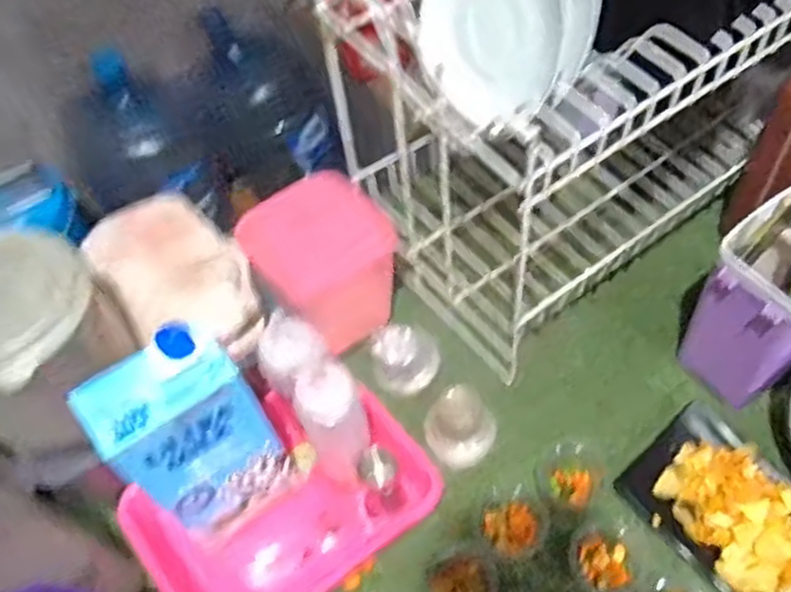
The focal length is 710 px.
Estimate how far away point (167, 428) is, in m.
0.506
